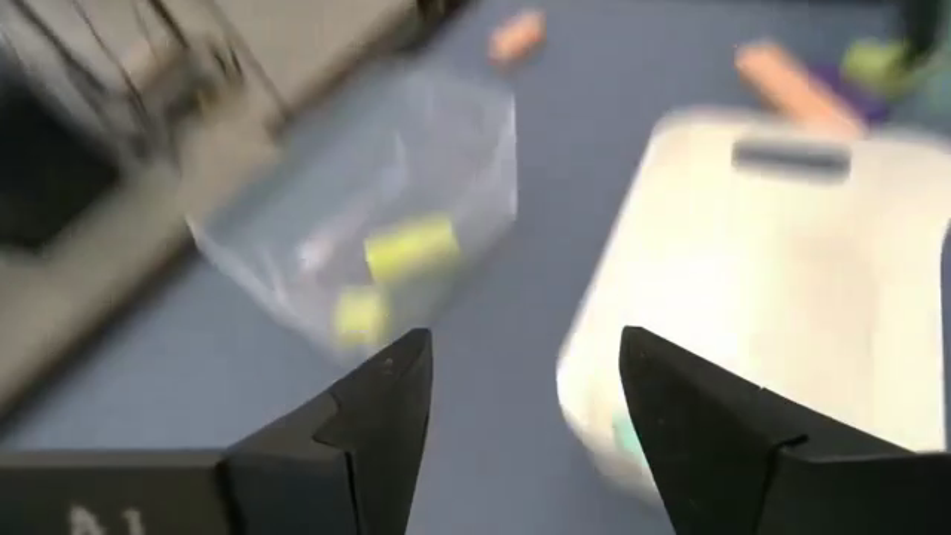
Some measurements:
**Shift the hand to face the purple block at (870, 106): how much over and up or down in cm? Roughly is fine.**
27cm to the right; 5cm up

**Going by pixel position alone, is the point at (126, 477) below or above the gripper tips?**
below

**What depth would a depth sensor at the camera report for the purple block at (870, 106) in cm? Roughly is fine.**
roughly 34cm

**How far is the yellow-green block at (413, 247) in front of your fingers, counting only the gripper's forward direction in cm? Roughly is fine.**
roughly 20cm

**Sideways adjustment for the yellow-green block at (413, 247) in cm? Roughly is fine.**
5cm to the left

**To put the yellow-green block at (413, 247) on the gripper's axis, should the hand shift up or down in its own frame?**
down

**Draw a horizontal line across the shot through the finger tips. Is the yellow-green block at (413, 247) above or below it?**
above

